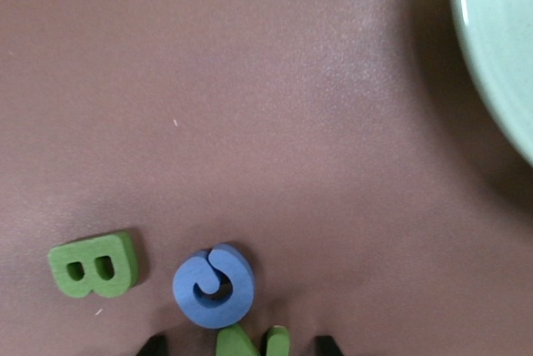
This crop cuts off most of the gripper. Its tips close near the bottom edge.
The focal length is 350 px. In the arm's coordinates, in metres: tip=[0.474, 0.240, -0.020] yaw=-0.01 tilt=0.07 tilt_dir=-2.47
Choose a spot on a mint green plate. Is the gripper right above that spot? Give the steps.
Mint green plate: at (506, 35)
Where the gripper would land: (241, 348)
Error right in the picture ≈ 0.095 m
Error up in the picture ≈ 0.127 m
Picture right, in the arm's axes = (cos(yaw), sin(yaw)) = (cos(-0.01), sin(-0.01)) = (1.000, -0.010)
Picture up, in the arm's axes = (-sin(yaw), cos(yaw)) = (0.010, 1.000)
Move = error right × picture right + error up × picture up = 0.095 × (1.000, -0.010) + 0.127 × (0.010, 1.000) = (0.096, 0.126) m
New position = tip + move = (0.474, 0.240) + (0.096, 0.126) = (0.570, 0.366) m
Length of the move = √(0.096² + 0.126²) = 0.158 m
Lined up (within 0.02 m)? 0.158 ≥ 0.02, so no
